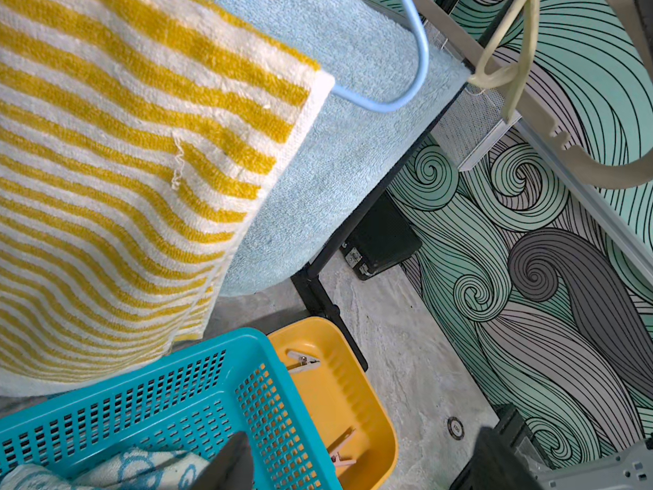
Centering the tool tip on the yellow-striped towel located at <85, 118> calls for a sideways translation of 12 centimeters left.
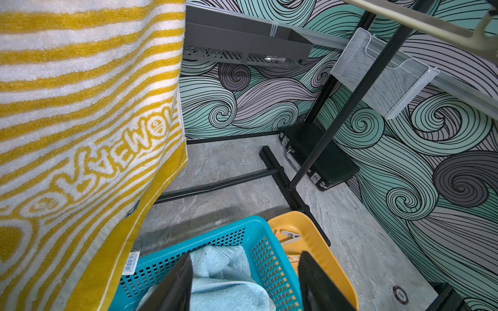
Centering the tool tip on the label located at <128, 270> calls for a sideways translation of 20 centimeters left.
